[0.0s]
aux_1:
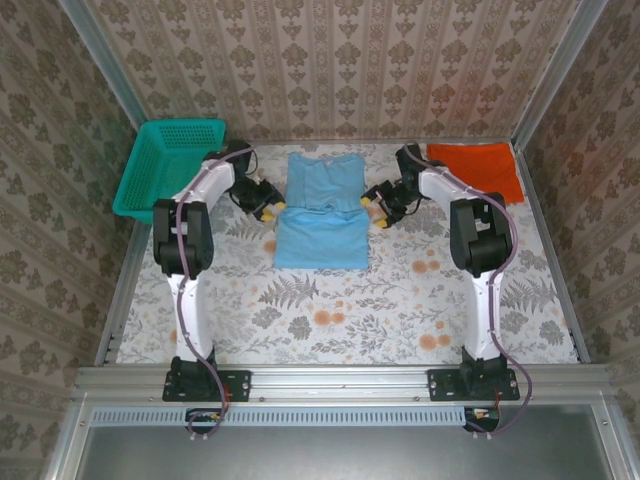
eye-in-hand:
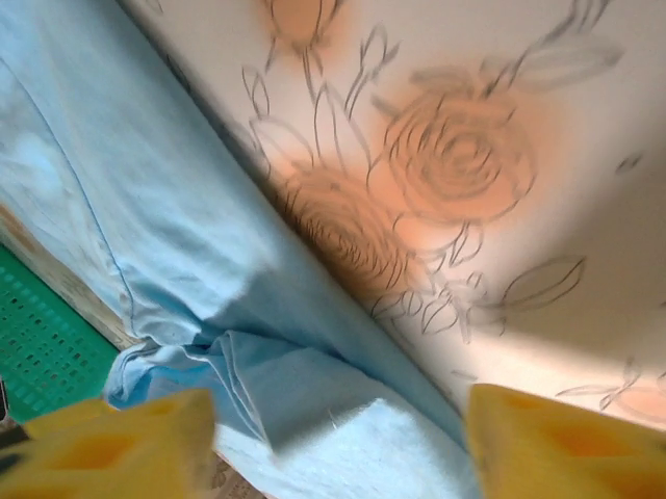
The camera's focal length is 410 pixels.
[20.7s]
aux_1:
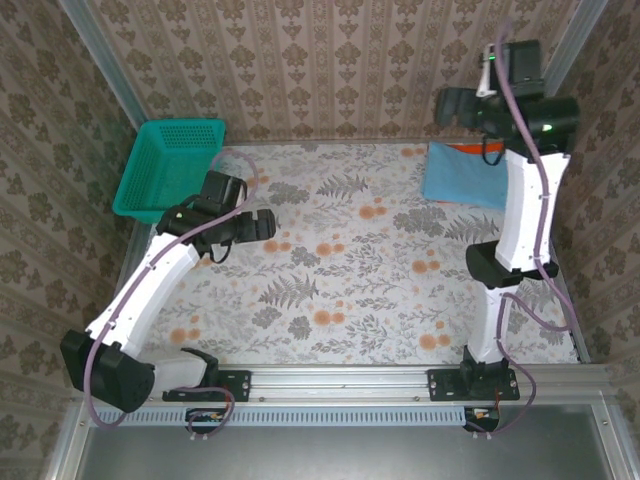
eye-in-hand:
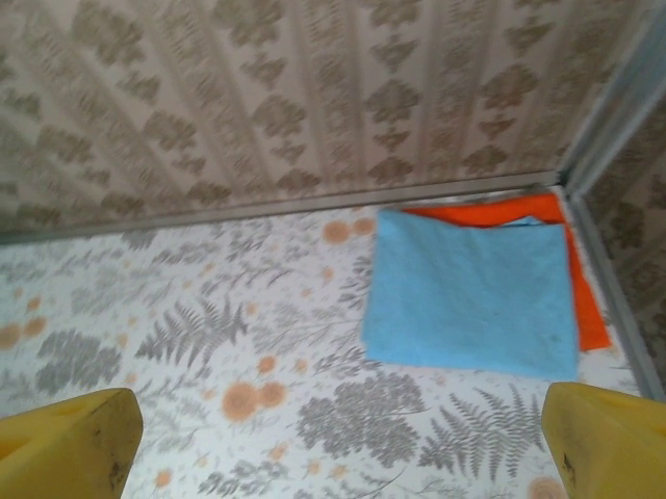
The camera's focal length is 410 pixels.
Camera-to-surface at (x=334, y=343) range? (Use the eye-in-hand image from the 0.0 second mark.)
11.9 cm

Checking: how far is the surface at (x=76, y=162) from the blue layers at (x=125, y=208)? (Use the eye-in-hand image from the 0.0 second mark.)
2.5 cm

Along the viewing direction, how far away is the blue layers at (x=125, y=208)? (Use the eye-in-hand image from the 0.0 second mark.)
13.4 cm

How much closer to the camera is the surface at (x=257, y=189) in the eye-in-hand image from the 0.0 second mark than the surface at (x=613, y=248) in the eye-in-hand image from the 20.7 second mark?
46.7 cm

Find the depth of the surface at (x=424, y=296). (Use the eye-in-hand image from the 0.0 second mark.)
10.1 cm

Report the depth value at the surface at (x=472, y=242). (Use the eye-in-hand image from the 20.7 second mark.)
54.4 cm

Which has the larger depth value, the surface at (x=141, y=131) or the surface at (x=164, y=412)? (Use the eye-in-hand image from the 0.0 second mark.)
the surface at (x=141, y=131)

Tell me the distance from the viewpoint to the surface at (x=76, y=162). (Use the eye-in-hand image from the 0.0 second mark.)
13.7 cm

